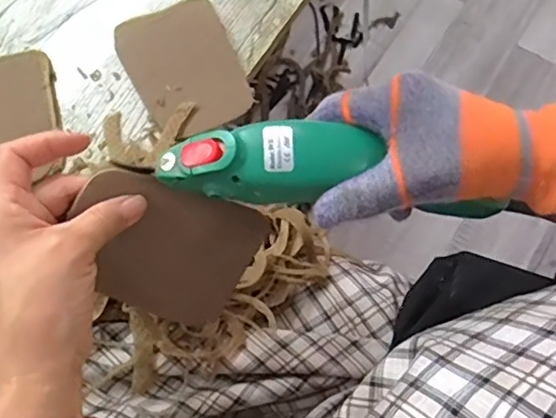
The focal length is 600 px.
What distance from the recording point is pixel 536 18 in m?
1.195

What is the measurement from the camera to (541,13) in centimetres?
119.9

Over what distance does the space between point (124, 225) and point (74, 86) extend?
21.3 cm

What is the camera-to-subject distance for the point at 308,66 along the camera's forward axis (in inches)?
44.92

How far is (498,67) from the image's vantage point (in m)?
1.167

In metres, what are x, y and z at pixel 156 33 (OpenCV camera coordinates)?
(-0.105, -0.152, 0.512)

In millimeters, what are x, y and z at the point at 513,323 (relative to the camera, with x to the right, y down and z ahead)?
(114, 55, 293)

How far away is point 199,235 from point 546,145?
0.199 meters

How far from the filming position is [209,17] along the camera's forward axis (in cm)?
51.7

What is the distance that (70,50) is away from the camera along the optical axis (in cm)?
50.6

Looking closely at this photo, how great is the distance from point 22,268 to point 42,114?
0.233m

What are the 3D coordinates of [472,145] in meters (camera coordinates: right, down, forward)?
(0.099, -0.032, 0.306)

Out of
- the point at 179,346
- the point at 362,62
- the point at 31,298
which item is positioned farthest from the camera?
the point at 362,62

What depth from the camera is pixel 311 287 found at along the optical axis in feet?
1.628

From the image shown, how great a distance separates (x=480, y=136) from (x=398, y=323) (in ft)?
0.710

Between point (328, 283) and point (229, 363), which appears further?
point (328, 283)

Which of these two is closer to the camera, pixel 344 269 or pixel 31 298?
pixel 31 298

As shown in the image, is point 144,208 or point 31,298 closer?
point 31,298

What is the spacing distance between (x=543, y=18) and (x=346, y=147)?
1052 millimetres

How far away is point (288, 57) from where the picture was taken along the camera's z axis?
115.2cm

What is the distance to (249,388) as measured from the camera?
43.7 centimetres

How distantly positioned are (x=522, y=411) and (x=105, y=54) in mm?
420

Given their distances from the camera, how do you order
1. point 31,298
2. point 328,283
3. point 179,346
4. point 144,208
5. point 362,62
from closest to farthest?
point 31,298
point 144,208
point 179,346
point 328,283
point 362,62
